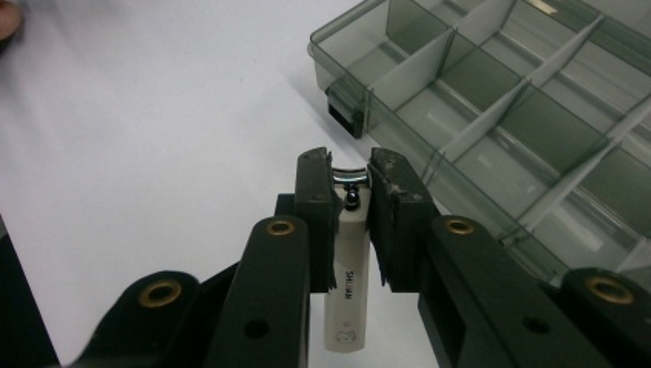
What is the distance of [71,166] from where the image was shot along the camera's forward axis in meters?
0.21

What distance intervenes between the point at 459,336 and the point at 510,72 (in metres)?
0.15

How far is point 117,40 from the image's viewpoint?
0.25 metres

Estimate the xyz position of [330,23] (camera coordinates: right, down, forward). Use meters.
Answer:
(0.003, -0.089, 0.186)

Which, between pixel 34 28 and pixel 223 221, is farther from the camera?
pixel 34 28

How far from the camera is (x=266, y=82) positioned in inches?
8.84

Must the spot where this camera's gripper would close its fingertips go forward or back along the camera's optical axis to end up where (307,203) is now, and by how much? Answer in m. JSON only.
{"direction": "back", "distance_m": 0.035}

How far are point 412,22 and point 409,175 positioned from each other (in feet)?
0.49

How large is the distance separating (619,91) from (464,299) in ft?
0.75

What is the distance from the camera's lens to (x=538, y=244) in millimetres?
132

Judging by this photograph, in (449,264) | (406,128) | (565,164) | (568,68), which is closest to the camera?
(449,264)

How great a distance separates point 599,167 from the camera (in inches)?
6.48

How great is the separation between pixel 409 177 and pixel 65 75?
27.0 centimetres

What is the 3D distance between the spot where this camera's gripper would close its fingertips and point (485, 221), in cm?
7.6

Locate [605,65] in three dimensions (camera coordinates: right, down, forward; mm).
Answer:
(170, -72, 201)

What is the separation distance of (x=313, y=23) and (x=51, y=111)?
19.2 centimetres

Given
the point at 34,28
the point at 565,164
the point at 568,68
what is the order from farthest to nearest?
the point at 34,28 → the point at 568,68 → the point at 565,164

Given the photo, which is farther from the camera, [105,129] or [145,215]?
[105,129]

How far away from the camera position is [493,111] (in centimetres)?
16.3

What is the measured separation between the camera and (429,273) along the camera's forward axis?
0.240ft

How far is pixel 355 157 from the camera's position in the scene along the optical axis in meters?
0.20

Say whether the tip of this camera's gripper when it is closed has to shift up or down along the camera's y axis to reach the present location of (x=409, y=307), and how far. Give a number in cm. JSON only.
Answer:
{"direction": "down", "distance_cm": 5.5}

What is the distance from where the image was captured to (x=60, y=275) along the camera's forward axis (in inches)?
7.18

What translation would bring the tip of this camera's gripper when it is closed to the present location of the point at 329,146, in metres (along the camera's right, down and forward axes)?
(-0.006, -0.029, 0.089)

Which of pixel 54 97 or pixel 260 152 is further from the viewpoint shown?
pixel 54 97

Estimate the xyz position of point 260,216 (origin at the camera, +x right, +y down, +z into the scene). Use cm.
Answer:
(-3.7, 1.9, 18.9)

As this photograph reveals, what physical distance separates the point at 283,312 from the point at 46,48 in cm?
31.0
